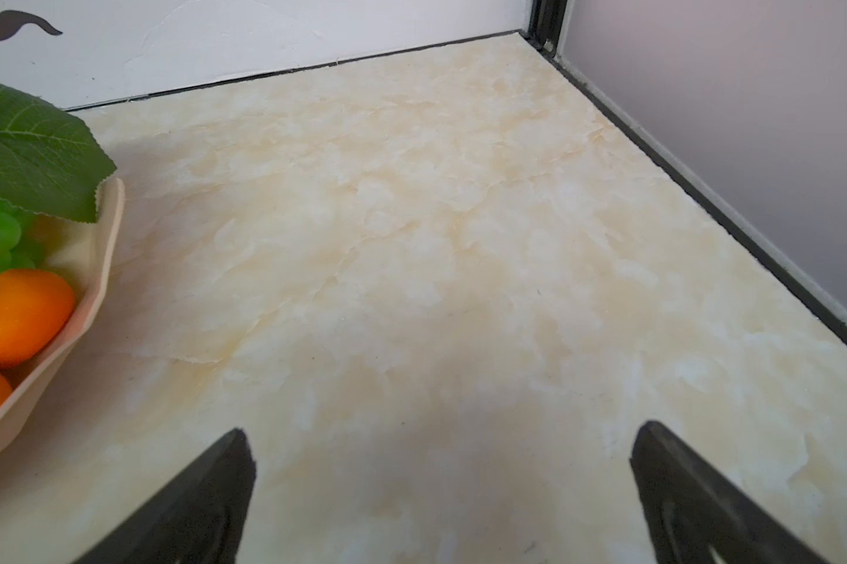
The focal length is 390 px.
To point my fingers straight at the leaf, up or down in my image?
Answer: up
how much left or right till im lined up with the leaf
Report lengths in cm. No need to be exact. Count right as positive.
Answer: -18
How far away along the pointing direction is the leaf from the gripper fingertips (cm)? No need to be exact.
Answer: 10
